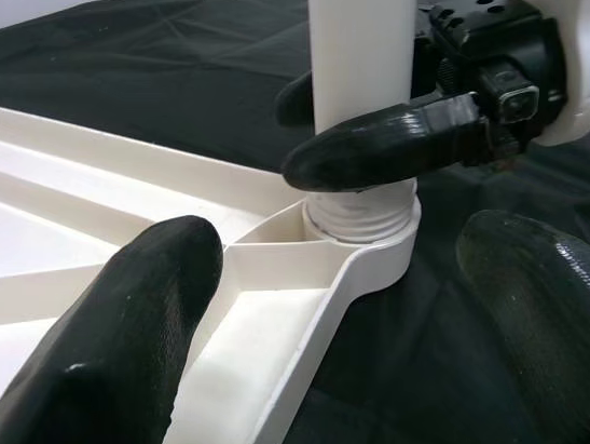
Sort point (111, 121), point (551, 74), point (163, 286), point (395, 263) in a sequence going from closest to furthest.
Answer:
point (163, 286), point (551, 74), point (395, 263), point (111, 121)

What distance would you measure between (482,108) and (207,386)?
14.7 centimetres

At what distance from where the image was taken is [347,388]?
6.97 inches

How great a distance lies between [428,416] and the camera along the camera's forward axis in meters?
0.165

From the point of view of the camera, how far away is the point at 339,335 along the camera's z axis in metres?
0.197

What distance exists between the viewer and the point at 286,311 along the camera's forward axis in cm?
19.6

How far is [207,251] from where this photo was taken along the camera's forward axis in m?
0.095

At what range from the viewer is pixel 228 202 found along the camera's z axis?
25.3 centimetres

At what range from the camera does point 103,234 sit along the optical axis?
0.255 metres

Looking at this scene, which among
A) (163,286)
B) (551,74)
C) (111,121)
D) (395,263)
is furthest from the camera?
(111,121)

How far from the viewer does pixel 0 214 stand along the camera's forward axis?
0.925ft

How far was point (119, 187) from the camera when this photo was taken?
0.276m

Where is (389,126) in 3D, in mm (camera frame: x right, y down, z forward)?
(32, -32, 146)

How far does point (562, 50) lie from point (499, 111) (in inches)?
1.20

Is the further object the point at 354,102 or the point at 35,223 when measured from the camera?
the point at 35,223

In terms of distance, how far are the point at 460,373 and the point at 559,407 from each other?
0.384 ft

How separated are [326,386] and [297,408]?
0.018 m

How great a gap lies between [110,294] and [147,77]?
440 mm

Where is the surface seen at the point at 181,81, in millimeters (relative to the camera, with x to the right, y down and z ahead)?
(-112, -140, 429)

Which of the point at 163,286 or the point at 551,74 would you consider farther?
the point at 551,74

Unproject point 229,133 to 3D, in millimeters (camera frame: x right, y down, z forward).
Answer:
(-51, -69, 338)

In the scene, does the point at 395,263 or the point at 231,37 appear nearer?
the point at 395,263

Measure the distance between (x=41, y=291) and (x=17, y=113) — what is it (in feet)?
0.633
